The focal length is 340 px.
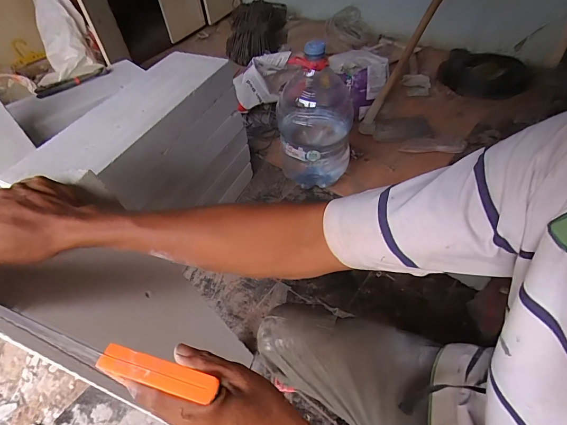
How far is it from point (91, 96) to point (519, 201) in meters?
1.204

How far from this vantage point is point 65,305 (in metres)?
0.426

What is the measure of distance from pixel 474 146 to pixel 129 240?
136.4 cm

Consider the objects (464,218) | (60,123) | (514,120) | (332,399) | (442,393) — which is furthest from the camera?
(514,120)

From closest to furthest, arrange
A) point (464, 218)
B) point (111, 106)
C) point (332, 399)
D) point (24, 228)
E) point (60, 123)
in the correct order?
point (464, 218), point (24, 228), point (332, 399), point (111, 106), point (60, 123)

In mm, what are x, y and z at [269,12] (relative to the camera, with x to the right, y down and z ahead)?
(-85, -1207, 2032)

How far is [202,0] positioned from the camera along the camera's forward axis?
7.036 ft

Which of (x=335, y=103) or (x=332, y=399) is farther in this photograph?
(x=335, y=103)

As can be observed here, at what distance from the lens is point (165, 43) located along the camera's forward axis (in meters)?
2.030

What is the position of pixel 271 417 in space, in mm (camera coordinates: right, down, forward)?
(-10, 174, 286)

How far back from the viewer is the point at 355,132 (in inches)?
53.43

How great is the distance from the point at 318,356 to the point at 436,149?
3.409 feet

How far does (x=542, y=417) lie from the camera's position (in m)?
0.258

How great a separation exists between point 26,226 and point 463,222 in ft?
1.343

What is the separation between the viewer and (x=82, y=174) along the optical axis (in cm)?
42.9

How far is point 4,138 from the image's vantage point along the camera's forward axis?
84.1cm

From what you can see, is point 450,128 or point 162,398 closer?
point 162,398

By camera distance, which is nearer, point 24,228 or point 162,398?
point 162,398

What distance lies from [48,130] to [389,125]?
1.224 meters

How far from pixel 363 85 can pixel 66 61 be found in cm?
148.9

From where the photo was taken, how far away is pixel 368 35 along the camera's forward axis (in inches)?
89.46

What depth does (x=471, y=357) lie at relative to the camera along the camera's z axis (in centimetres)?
49.0

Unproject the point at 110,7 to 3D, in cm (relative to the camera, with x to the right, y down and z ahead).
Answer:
(-88.2, -104.7, 171.7)
